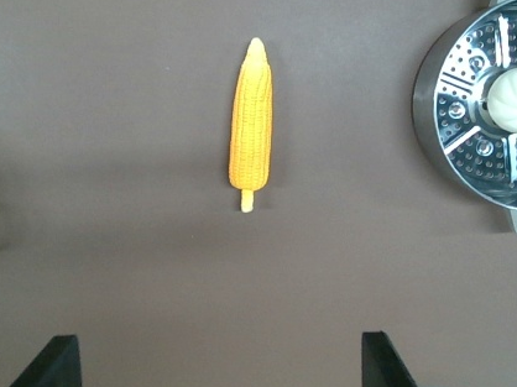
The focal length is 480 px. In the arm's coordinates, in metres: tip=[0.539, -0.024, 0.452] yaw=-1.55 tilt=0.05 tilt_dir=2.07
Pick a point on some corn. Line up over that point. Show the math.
Corn: pixel (252, 125)
Going straight down, the gripper lands at: (256, 169)
Offset right in the image ≈ -0.004 m
Offset up in the image ≈ 0.052 m
Image right, in the arm's axes = (cos(yaw), sin(yaw)) = (cos(-1.55), sin(-1.55)) = (0.021, -1.000)
Image up, in the arm's axes = (-sin(yaw), cos(yaw)) = (1.000, 0.021)
Move = offset right × image right + offset up × image up = -0.004 × (0.021, -1.000) + 0.052 × (1.000, 0.021) = (0.052, 0.005) m
Target = tip + move = (0.539, -0.024) + (0.052, 0.005) = (0.591, -0.019) m
Length of the move = √(0.052² + 0.005²) = 0.052 m
Lined up already (within 0.02 m)? 0.052 ≥ 0.02, so no
